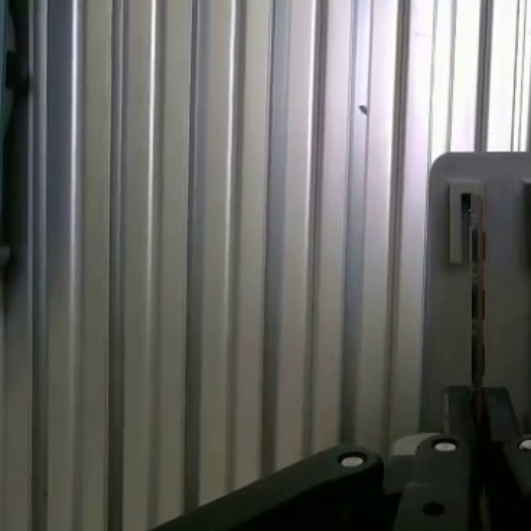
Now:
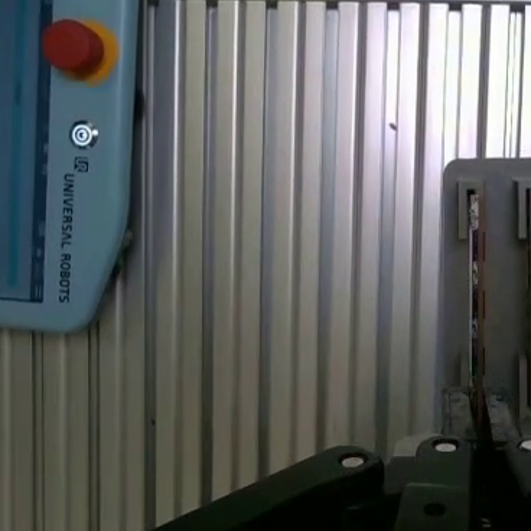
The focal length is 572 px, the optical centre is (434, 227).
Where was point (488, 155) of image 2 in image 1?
[490, 148]
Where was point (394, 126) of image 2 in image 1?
[365, 108]
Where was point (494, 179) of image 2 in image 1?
[498, 181]
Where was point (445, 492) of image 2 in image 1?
on the gripper
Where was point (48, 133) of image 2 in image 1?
out of view
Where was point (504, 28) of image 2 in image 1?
out of view
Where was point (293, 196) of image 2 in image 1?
[229, 201]
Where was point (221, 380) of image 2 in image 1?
[132, 444]
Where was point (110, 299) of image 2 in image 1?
out of view
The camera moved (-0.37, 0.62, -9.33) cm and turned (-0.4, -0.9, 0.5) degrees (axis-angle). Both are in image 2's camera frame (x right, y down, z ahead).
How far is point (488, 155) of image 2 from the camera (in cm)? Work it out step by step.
Match in image 1: (490, 148)
Lens distortion: small
Without the rotation = (490, 148) rotated by (0.4, 0.9, -0.5) degrees = (498, 143)
Shift in y = 143 - 155 = -12 px
Pixels from centre = 143 - 227 = -84 px
Depth = (focal length * move down - pixels from centre * move ahead) / shift = (572 * 0.62 - (-84) * (-9.33)) / (-12) = (354.64 - 783.72) / (-12) = -429.08 / (-12) = 35.8 cm
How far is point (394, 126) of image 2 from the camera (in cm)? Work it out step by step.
Match in image 1: (365, 108)
Lens distortion: small
Without the rotation = (365, 108) rotated by (0.4, 0.9, -0.5) degrees = (373, 105)
Shift in x = 373 - 394 = -21 px
Pixels from centre = 373 - 434 = -61 px
Depth = (focal length * move right - pixels from centre * move ahead) / shift = (572 * (-0.37) - (-61) * (-9.33)) / (-21) = (-211.64 - 569.13) / (-21) = -780.77 / (-21) = 37.2 cm
